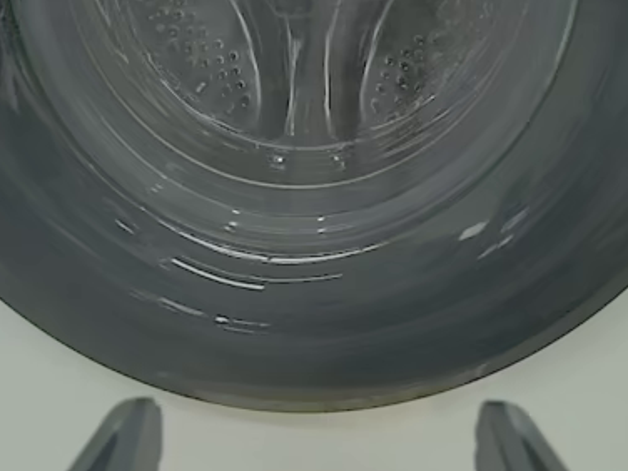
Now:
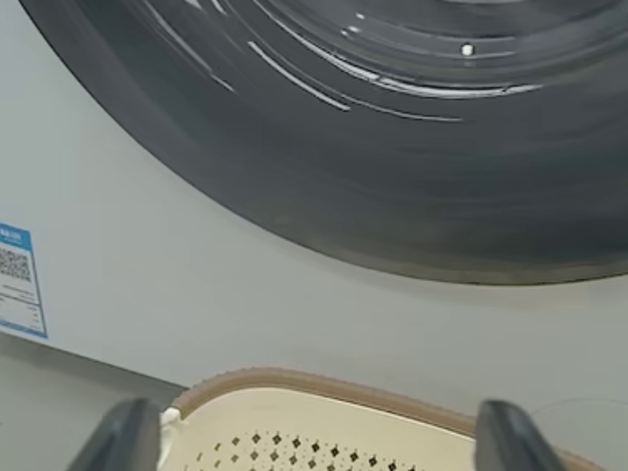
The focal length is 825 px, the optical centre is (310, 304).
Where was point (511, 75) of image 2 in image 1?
[358, 241]
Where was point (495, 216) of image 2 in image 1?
[354, 351]
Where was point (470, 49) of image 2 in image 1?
[320, 225]
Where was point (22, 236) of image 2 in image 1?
out of view
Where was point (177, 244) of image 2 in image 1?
[73, 413]
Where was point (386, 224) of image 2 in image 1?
[265, 370]
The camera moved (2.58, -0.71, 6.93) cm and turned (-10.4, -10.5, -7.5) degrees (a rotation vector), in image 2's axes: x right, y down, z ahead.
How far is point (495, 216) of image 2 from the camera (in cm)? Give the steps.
Same point in image 1: (354, 351)
Lens distortion: small
Without the rotation = (354, 351) rotated by (10.4, 10.5, 7.5) degrees = (513, 216)
Shift in x = 513 - 495 = 18 px
Pixels from centre = 513 - 310 = 203 px
Depth = (focal length × move right - pixels from centre × move ahead) / shift = (825 × 2.58 - 203 × 6.93) / 18 = (2128.5 - 1406.79) / 18 = 721.71 / 18 = 40.1 cm
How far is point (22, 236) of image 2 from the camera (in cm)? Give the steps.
Same point in image 1: out of view, so can't triangulate
Depth ≈ 55.1 cm
